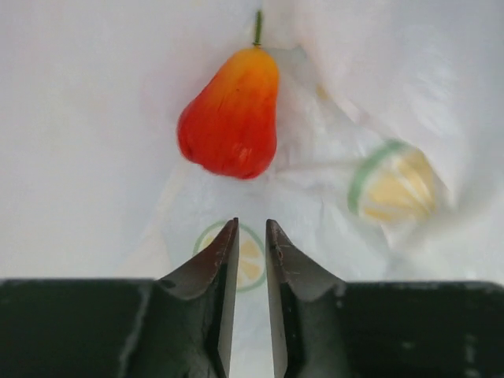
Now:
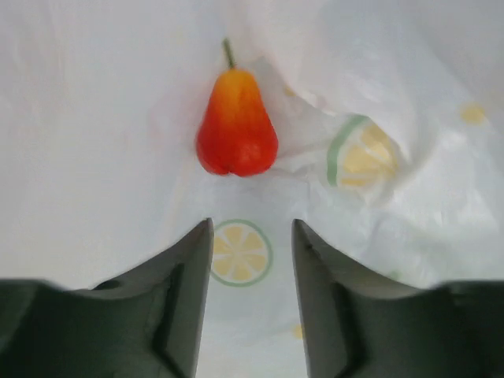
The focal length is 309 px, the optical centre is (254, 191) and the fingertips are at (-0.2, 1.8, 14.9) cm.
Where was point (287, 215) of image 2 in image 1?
[291, 231]
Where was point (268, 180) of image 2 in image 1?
[273, 191]
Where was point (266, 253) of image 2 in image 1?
[261, 264]
